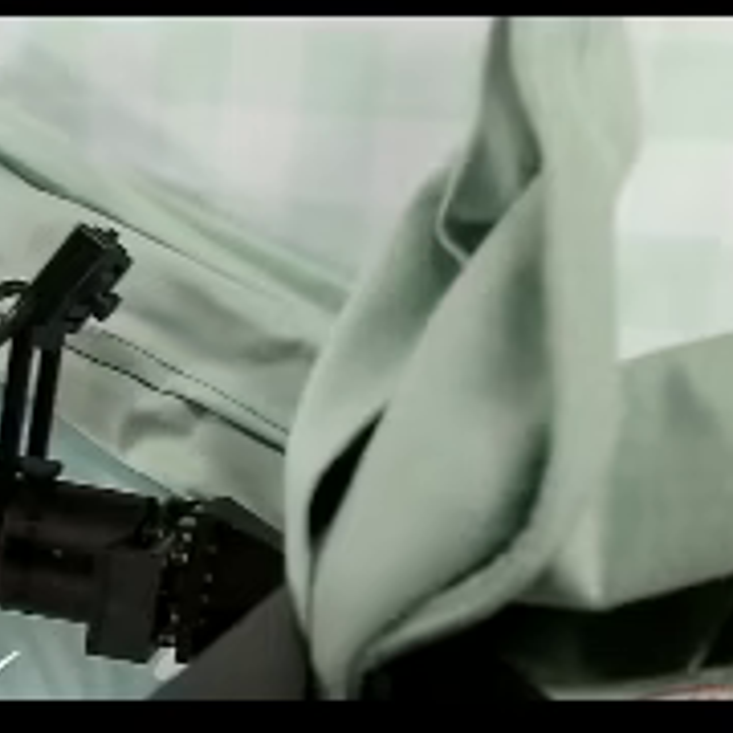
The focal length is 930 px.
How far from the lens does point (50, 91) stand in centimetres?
49.3

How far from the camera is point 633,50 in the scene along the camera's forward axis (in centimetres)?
41.1

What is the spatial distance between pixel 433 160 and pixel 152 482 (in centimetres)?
21.7

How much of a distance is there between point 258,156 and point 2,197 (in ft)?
0.475

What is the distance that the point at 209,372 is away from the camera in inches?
18.61

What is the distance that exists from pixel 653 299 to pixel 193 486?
0.240 m

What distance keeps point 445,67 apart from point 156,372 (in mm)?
206

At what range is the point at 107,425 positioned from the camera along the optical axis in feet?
1.599

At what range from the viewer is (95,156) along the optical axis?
0.483 meters

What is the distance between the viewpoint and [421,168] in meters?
0.439

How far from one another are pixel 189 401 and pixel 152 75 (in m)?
0.166

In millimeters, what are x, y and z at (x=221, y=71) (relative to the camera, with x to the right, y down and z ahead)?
(-72, -146, 467)

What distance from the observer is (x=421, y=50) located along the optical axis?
1.436 ft

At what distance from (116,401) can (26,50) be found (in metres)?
0.191

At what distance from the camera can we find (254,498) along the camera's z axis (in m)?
0.464

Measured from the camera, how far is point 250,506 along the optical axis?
46.4 centimetres

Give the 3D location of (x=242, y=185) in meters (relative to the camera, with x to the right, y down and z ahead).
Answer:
(-0.061, -0.089, 0.464)

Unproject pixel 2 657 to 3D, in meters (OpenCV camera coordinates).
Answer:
(-0.204, 0.163, 0.511)
